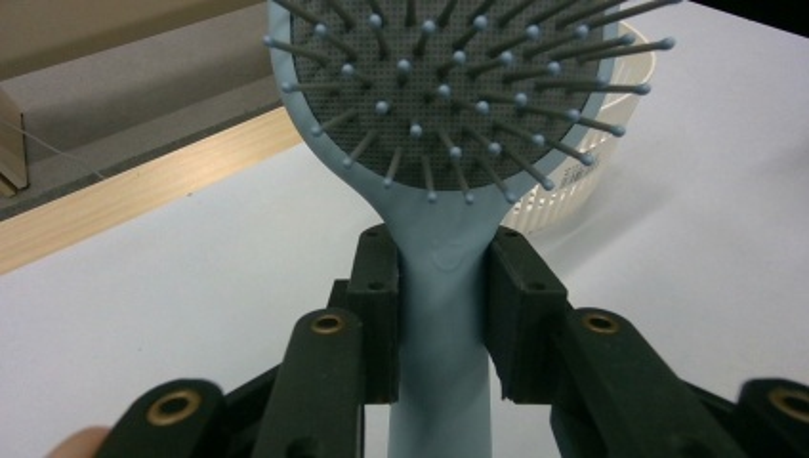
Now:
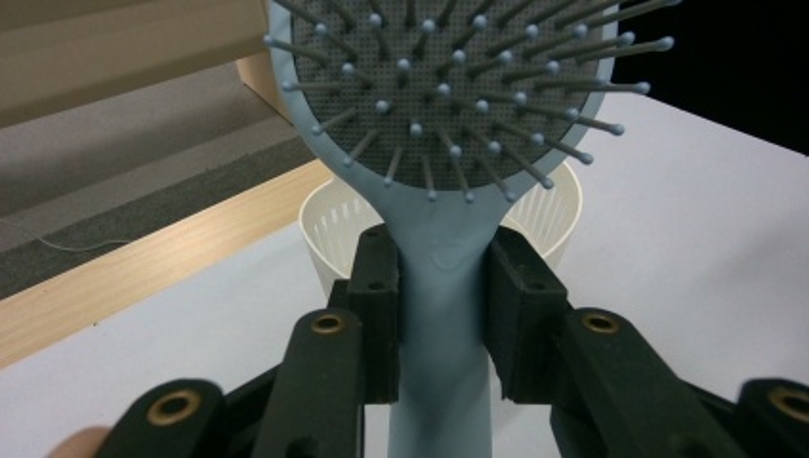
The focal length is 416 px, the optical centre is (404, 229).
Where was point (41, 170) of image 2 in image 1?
[91, 110]
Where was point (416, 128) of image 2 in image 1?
moved
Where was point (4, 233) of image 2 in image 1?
[64, 168]
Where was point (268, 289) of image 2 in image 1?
hidden
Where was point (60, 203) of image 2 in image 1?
[110, 141]
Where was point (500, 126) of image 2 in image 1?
on the gripper
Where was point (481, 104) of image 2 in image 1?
moved
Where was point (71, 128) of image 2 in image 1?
[115, 71]
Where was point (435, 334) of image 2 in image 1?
moved
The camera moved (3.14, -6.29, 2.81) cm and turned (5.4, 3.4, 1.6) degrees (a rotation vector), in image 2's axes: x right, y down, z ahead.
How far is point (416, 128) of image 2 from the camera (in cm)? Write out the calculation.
In image 1: it moved, so can't triangulate
Estimated depth ≈ 8.0 cm
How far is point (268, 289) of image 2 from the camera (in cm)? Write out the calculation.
In image 1: hidden, so can't triangulate
Estimated depth ≈ 31.9 cm
